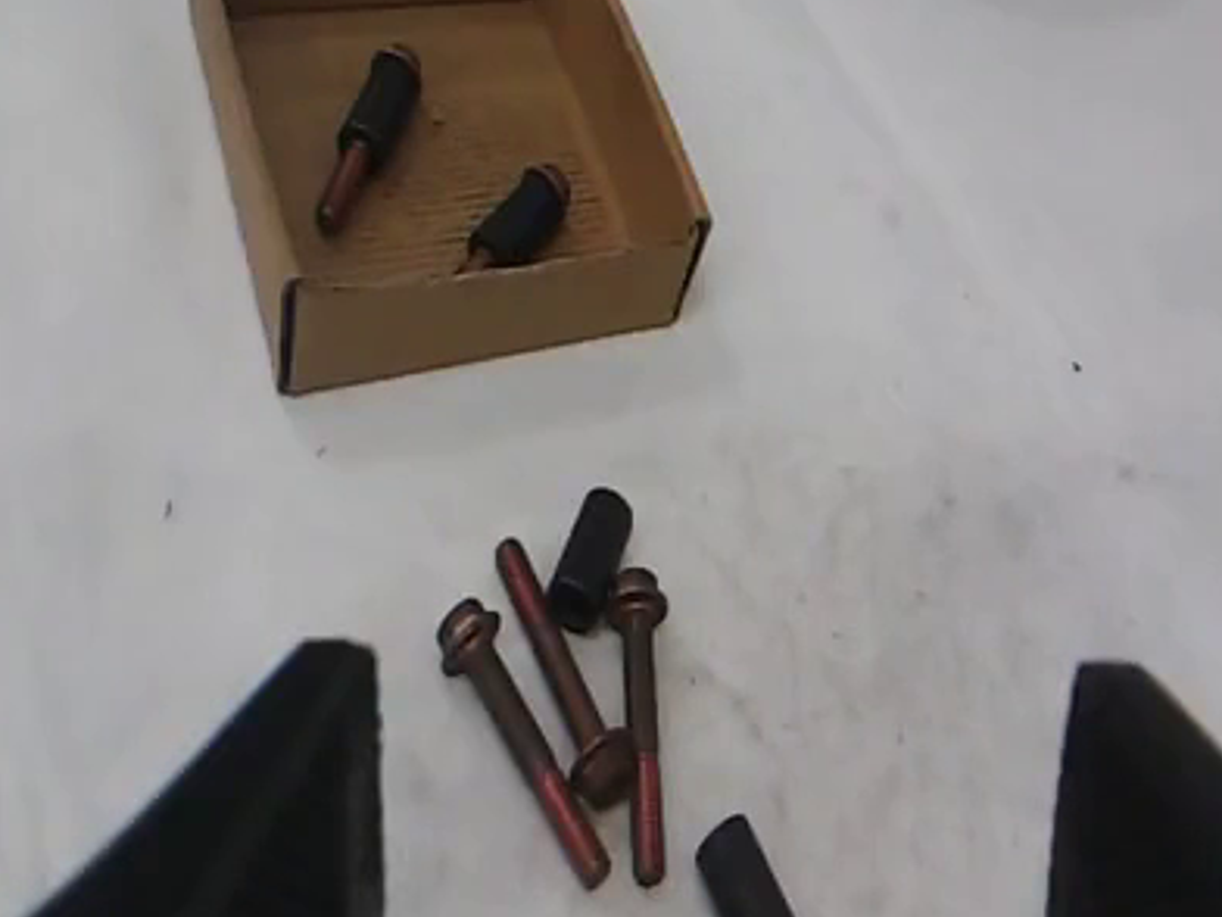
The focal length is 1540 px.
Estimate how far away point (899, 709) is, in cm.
41.9
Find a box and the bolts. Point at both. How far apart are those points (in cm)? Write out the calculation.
Box: at (444, 319), depth ≈ 43.4 cm
Bolts: at (559, 690), depth ≈ 38.7 cm
Difference in the image plane ≈ 10.0 cm
Depth difference = 43.4 - 38.7 = 4.7 cm
Straight-line distance = √(difference in the image plane² + depth difference²) = √(10.0² + 4.7²) = 11.0 cm
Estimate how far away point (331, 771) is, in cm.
10.1
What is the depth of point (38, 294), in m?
0.437
